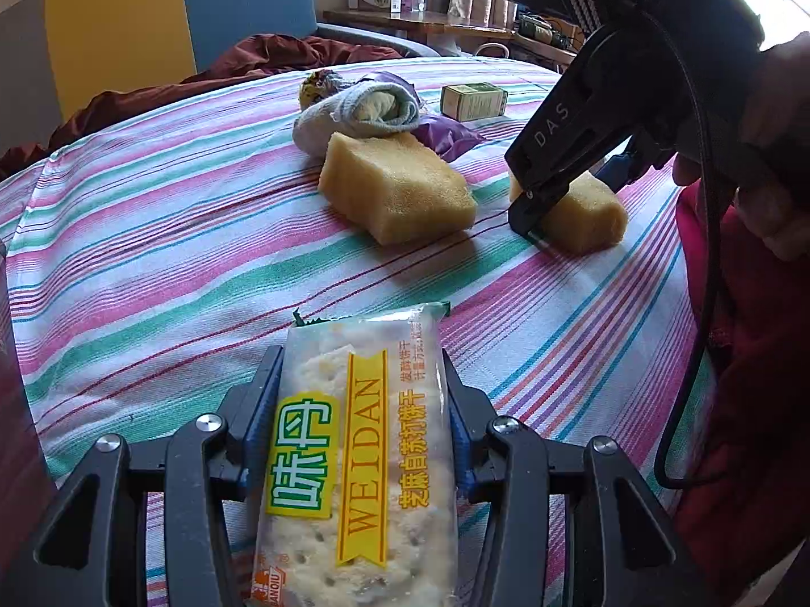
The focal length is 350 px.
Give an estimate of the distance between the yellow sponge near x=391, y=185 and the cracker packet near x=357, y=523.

5.2 inches

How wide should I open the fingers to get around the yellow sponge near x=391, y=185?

3.1 inches

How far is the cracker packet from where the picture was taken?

2.5 inches

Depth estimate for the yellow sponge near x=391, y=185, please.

6.1 inches

